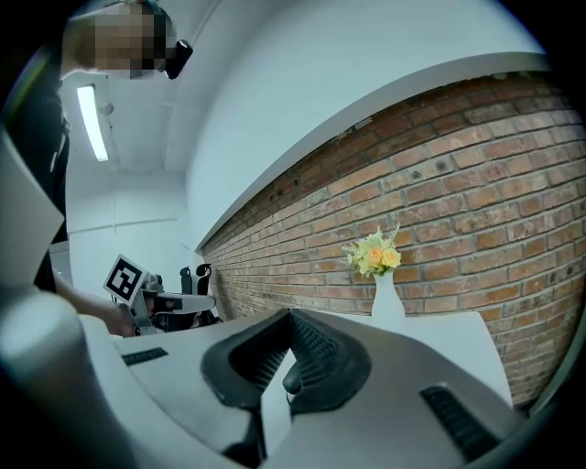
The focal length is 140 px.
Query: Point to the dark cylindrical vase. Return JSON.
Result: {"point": null}
Query: Compared with the vase at (386, 298), is the spot at pixel (186, 239) closer to the camera? Return JSON.
Result: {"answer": false}
Query: From the camera, how far is the spot at pixel (408, 296)? Give it in centimetres. Return JSON.
Result: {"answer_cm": 35.0}
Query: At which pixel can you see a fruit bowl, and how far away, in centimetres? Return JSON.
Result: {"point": null, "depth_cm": null}
